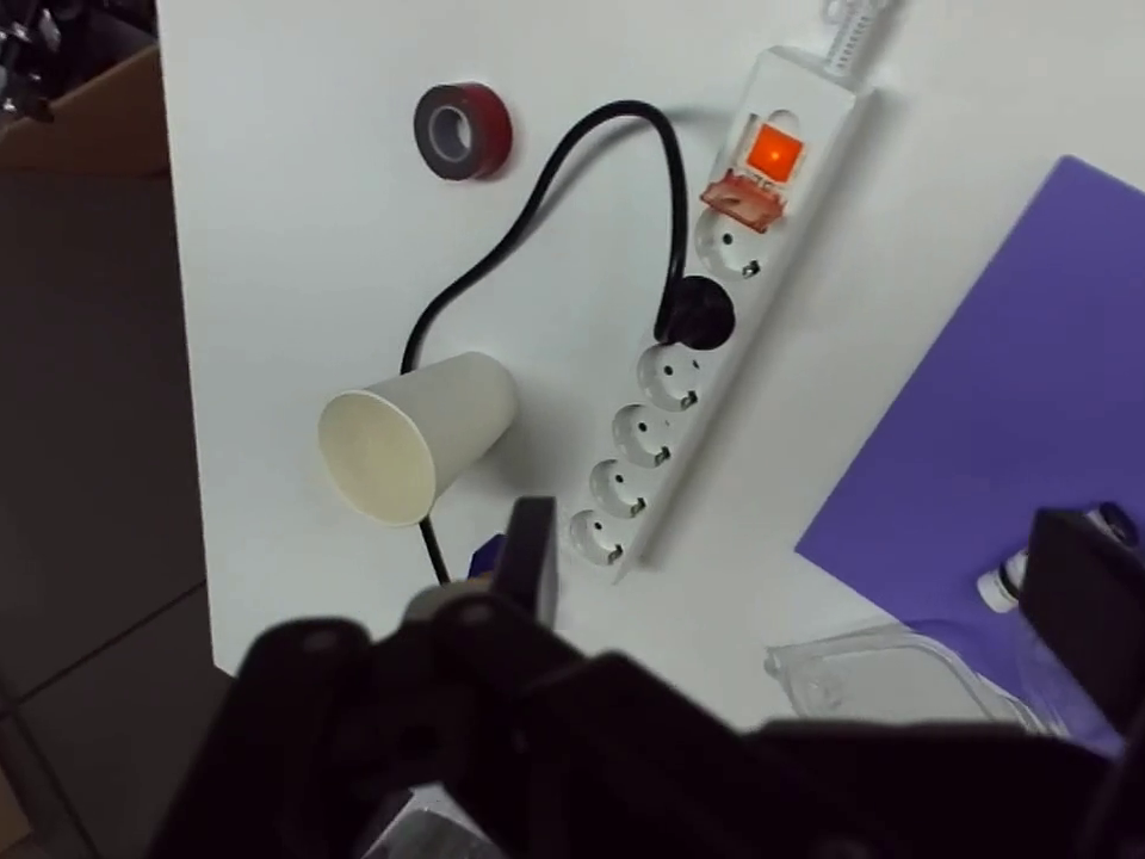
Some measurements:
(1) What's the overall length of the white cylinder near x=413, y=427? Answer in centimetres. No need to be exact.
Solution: Maybe 12cm.
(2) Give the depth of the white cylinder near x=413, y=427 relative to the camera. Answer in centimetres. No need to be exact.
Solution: 49cm.
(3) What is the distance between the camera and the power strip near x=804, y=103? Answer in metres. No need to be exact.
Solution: Its depth is about 0.39m.
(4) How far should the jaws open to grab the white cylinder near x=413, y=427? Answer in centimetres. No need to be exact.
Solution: The white cylinder near x=413, y=427: about 8cm.
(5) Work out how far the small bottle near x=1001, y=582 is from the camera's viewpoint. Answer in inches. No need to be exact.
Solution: About 18in.
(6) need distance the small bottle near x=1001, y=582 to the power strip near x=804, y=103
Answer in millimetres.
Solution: About 262mm apart.
